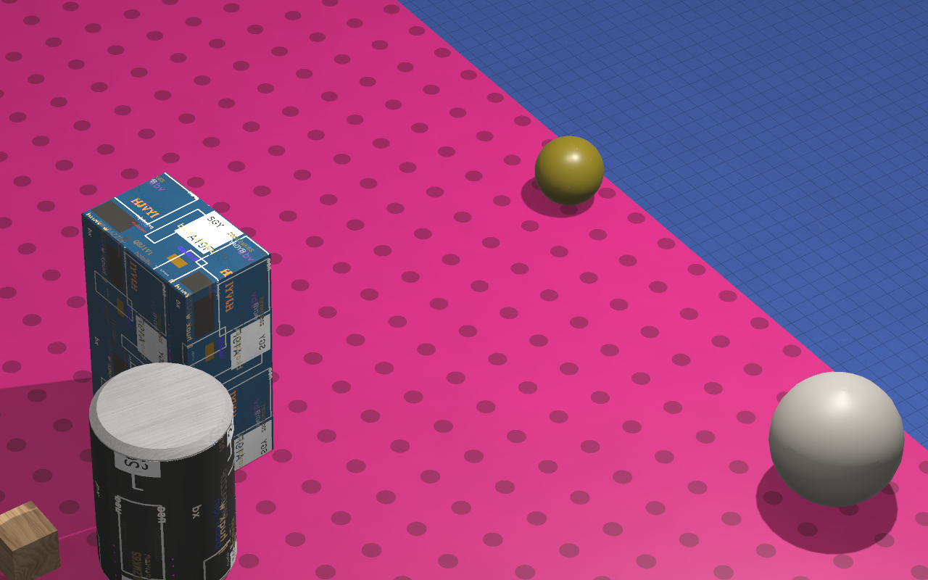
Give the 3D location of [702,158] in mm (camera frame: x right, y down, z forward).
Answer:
(232, -128, 2916)

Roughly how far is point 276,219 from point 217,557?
0.316 meters

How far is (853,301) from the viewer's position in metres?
2.758

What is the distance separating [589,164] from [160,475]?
1.378ft

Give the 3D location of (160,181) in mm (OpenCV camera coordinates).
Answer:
(-165, -59, 1631)

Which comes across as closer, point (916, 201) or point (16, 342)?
point (16, 342)

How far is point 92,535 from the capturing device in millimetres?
1624

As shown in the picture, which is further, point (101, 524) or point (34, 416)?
point (34, 416)

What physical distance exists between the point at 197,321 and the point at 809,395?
0.333 metres

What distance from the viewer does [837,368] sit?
268.5 centimetres

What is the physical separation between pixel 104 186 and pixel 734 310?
398 mm

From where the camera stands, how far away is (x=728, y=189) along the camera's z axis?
288.0 centimetres

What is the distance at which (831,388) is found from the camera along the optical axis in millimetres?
1623

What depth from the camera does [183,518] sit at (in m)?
1.546

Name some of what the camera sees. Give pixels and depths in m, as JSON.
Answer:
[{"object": "can", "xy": [164, 474], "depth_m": 1.523}, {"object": "ball", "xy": [837, 439], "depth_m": 1.610}]

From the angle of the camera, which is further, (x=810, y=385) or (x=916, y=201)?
(x=916, y=201)

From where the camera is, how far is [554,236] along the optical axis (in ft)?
6.013

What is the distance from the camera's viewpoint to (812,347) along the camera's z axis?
270.6cm
